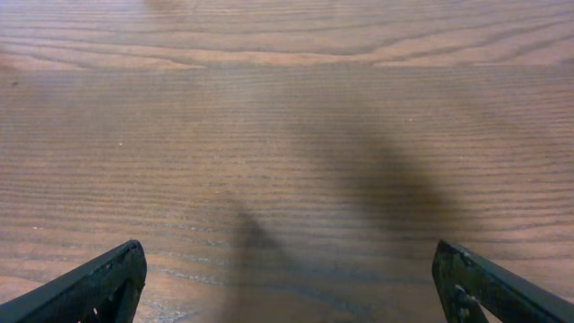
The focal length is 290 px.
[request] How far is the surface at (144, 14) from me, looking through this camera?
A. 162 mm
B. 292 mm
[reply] B
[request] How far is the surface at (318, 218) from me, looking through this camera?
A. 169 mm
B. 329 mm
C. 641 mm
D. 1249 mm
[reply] A
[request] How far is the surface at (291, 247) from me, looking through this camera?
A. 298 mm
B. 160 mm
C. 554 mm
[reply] B
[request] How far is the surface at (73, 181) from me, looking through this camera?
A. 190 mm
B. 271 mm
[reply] A
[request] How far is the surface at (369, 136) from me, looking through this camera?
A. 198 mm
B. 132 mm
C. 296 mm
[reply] A
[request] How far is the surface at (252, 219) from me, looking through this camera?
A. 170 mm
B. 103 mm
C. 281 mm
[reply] A
